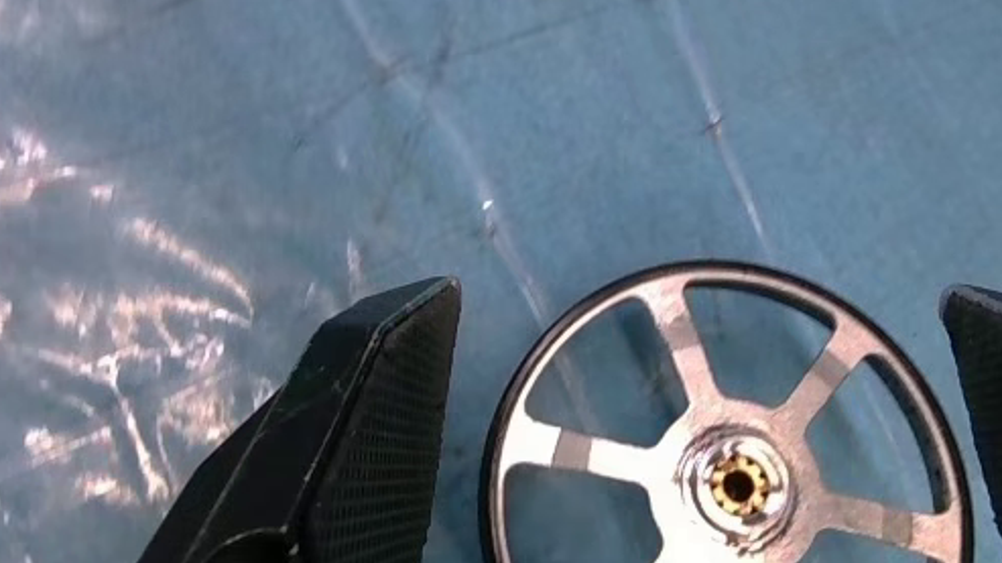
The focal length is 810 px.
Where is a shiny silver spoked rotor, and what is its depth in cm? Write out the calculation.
Position in the image: (734, 486)
Endpoints: (486, 483), (964, 483)
Span in pixels = 964 - 486 = 478 px
Physical span ≈ 7.3 cm
Distance = focal length · physical span / span in pixels = 810 · 7.3 / 478 = 12.4 cm
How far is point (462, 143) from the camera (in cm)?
16.4
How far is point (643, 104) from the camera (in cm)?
18.5
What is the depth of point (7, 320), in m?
0.13
